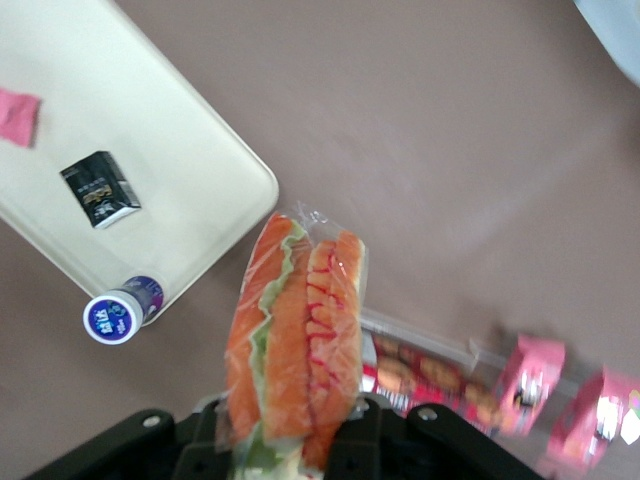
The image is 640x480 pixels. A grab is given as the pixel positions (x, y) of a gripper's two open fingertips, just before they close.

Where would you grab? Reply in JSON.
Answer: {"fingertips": [[100, 283], [146, 335]]}

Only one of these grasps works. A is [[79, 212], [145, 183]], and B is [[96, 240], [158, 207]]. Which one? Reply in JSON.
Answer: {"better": "A", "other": "slips"}

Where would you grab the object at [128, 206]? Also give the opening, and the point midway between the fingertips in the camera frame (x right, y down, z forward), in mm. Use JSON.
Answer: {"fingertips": [[77, 159], [122, 226]], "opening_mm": 90, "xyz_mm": [-262, -55, 446]}

